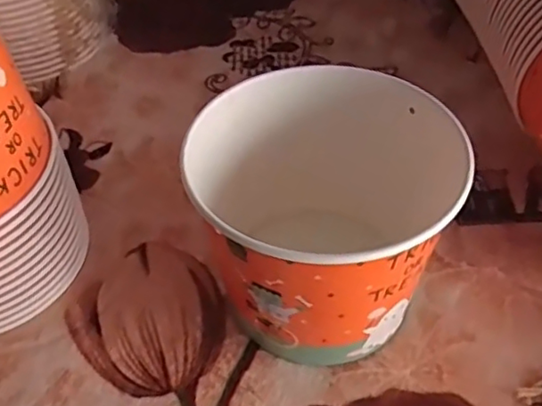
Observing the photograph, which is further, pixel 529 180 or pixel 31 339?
pixel 529 180

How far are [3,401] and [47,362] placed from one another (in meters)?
0.04

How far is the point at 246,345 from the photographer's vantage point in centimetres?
42.1

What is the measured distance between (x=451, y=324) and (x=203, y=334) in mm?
171

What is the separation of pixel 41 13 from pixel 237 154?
319 mm

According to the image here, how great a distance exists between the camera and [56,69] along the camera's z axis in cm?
65.4

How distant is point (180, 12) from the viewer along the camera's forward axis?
0.82 m

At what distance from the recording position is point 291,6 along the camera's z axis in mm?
735

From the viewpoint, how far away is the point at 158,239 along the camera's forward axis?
0.49 meters

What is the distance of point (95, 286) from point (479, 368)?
0.28 m

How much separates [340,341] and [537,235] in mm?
197

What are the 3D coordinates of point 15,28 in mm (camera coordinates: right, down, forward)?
(-251, -173, 595)

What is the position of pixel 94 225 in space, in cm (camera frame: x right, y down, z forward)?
(-14.7, 1.9, 50.4)

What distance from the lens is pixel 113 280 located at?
1.528 ft

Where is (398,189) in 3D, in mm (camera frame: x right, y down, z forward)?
(86, -9, 421)

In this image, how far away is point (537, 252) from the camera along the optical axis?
1.536 ft

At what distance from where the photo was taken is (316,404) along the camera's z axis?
39.2 centimetres

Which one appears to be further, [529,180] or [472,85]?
[472,85]

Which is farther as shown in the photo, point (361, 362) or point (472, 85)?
point (472, 85)

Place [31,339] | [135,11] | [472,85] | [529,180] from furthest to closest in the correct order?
[135,11] > [472,85] > [529,180] > [31,339]

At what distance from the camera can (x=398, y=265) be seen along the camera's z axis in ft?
1.09

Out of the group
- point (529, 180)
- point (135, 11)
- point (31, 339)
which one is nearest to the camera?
point (31, 339)

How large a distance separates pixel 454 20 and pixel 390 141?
0.35 metres
